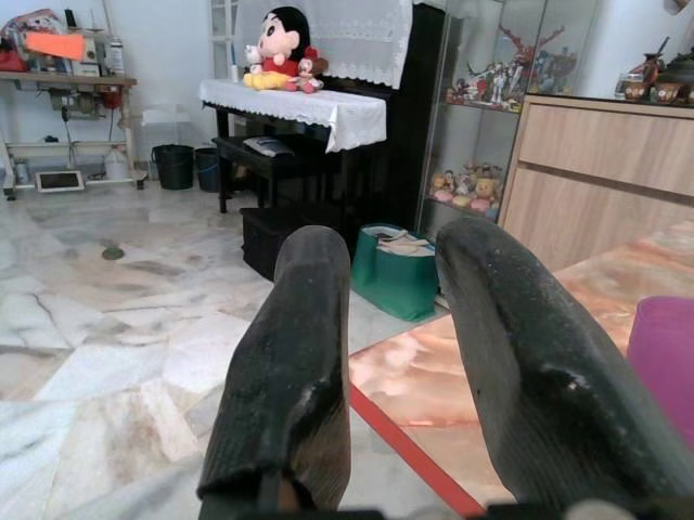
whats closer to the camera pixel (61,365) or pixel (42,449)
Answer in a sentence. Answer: Pixel (42,449) is nearer.
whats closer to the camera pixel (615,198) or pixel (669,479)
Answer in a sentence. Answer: Pixel (669,479) is nearer.
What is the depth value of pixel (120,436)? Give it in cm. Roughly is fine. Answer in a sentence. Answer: That's 109 cm.
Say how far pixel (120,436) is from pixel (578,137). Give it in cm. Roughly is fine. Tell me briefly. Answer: Roughly 137 cm.
